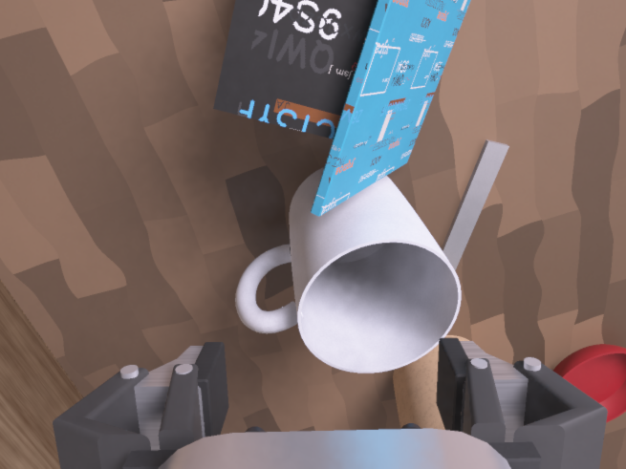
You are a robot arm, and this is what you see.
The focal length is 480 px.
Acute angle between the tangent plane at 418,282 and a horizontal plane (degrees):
89
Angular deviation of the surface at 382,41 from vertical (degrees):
36
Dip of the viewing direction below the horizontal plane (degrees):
59
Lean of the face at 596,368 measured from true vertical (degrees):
90
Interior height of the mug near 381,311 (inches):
3.4
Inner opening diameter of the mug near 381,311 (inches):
2.7
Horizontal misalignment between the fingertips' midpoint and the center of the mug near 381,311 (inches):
1.3
